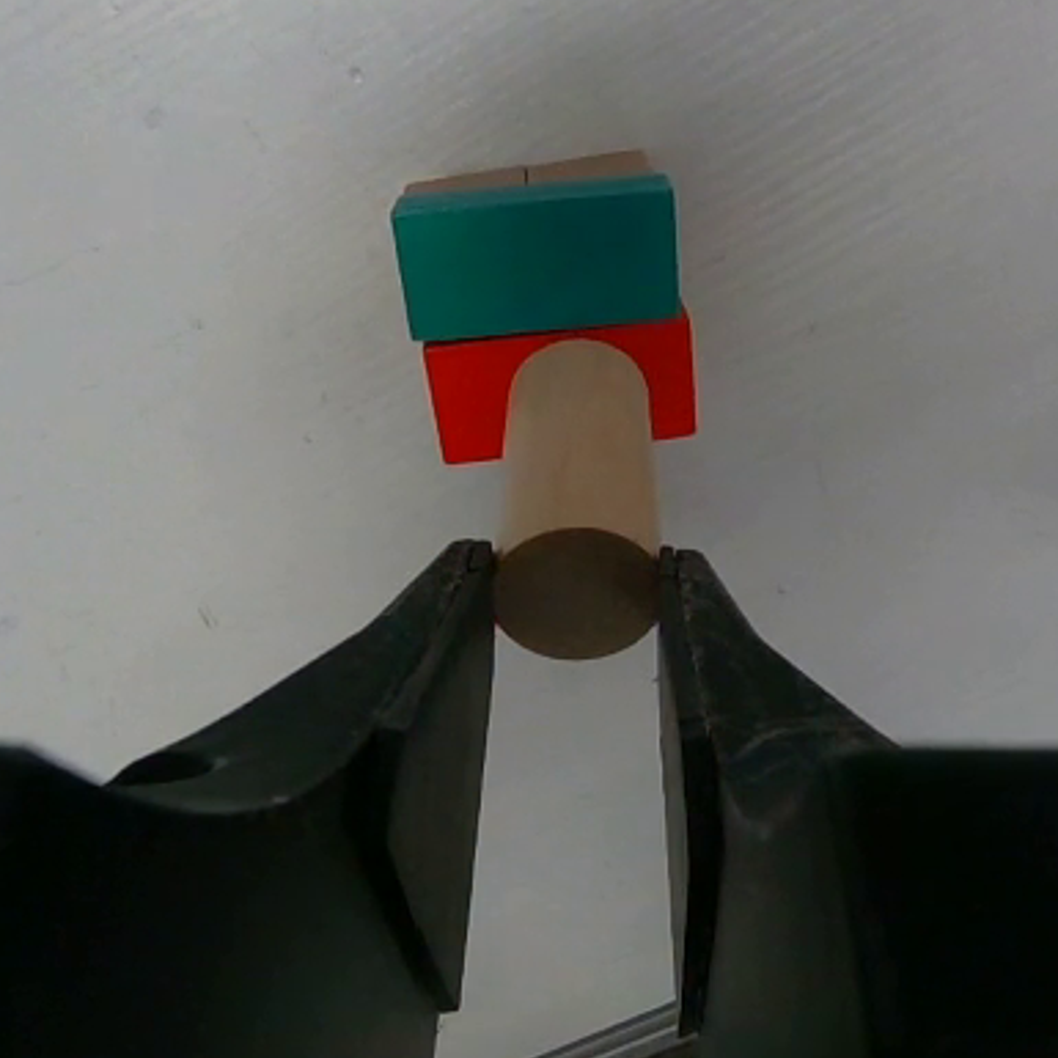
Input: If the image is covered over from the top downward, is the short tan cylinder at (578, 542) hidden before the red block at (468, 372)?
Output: no
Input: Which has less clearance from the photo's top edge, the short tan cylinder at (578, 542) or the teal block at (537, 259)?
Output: the teal block
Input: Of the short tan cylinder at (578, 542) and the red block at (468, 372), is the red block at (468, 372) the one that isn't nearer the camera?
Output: yes
